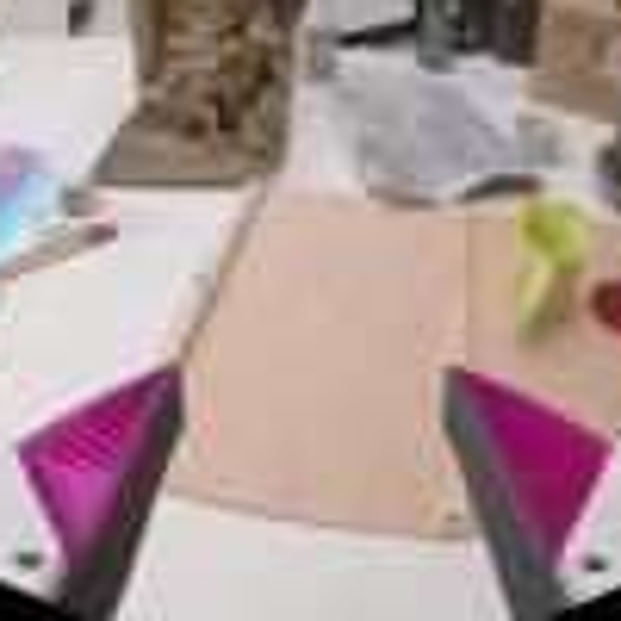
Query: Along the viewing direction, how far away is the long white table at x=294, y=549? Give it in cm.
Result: 40.3 cm
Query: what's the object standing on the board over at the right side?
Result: It's a mug with a handle.
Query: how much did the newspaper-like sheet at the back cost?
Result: can't tell from a photo
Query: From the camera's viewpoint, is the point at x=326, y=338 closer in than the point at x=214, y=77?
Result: yes
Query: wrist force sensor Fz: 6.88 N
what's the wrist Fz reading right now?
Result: Wrist Fz is reading 6.88 N.
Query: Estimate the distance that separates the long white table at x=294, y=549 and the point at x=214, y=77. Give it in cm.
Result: 60.9 cm
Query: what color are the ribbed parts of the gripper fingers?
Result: magenta / bright pink
